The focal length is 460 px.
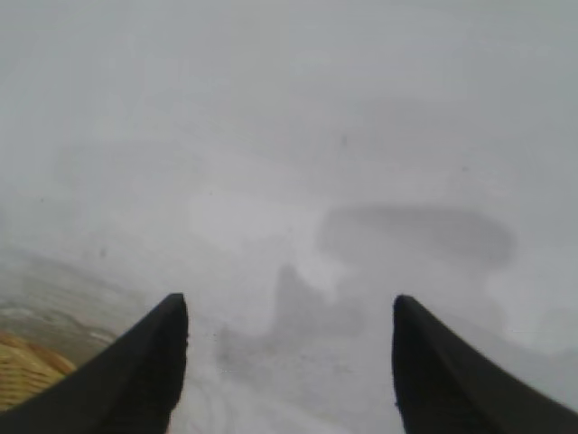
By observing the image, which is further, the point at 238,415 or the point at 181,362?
the point at 238,415

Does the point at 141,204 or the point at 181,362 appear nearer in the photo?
the point at 181,362

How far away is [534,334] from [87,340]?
0.679ft

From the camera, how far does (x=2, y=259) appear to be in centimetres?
26.0

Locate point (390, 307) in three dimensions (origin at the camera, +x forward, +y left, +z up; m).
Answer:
(0.200, -0.043, -0.043)

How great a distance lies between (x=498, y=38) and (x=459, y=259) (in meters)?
0.101

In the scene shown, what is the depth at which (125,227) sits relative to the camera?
0.796 ft

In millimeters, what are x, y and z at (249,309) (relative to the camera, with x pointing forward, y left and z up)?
(217, 20, -48)

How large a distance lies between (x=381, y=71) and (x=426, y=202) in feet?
0.218

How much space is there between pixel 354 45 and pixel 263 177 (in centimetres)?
7.8

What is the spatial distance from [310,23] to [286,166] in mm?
75

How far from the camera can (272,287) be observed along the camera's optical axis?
216mm

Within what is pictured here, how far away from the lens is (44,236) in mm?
255

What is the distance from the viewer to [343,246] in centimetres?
21.0

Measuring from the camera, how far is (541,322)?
184 millimetres

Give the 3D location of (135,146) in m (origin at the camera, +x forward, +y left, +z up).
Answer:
(0.250, 0.084, 0.033)

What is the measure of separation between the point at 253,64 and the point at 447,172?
11.2 cm

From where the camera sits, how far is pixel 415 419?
10.4cm

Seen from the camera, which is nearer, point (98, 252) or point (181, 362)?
point (181, 362)

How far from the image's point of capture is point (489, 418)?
71mm

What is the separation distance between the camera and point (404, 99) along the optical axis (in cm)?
21.5
